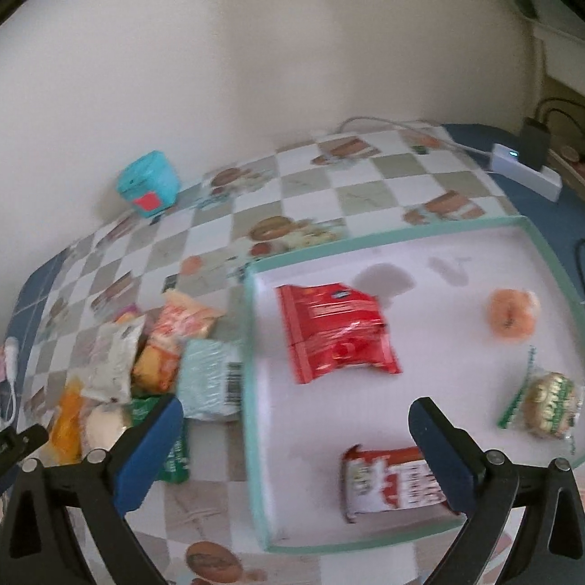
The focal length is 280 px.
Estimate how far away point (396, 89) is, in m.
0.319
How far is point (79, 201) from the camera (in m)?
0.412
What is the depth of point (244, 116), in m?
0.353
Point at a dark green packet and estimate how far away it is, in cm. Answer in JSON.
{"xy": [174, 472], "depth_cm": 17.6}
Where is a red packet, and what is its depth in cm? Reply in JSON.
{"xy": [334, 326], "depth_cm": 17.3}
